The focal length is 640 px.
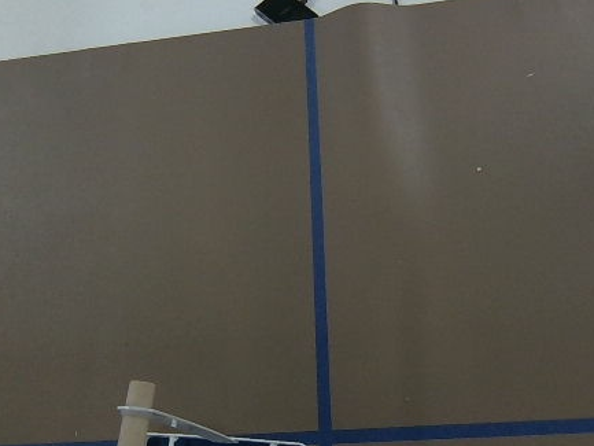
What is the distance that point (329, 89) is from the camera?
60.0 centimetres

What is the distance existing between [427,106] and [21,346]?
1.354 ft

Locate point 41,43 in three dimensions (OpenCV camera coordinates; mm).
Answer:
(-325, -228, 833)

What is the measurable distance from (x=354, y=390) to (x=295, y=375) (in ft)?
0.157

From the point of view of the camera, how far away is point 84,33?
827mm

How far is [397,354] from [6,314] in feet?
1.130

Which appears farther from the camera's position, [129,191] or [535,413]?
[129,191]

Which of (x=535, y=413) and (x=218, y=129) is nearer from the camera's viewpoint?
(x=535, y=413)

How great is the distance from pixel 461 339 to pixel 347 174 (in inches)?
6.83

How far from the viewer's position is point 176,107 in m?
0.625

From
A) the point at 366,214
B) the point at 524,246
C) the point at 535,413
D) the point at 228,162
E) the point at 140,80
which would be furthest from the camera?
the point at 140,80

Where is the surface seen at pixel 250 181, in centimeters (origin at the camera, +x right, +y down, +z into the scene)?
(-4.2, -3.7, 57.5)

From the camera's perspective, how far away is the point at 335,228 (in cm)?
54.1

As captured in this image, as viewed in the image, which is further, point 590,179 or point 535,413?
point 590,179

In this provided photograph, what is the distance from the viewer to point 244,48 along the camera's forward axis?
63.9 cm

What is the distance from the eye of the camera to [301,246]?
54.0 cm

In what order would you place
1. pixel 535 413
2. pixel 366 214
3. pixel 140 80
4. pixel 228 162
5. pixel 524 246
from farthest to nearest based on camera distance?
pixel 140 80 → pixel 228 162 → pixel 366 214 → pixel 524 246 → pixel 535 413

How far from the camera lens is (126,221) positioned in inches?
22.94

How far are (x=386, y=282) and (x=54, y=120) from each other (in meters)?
0.373

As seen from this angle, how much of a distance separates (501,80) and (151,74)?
13.26 inches

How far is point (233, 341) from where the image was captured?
0.517 meters

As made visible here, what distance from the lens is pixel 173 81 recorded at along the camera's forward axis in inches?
25.17

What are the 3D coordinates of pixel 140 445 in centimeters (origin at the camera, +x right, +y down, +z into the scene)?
(-8.1, 11.5, 32.5)
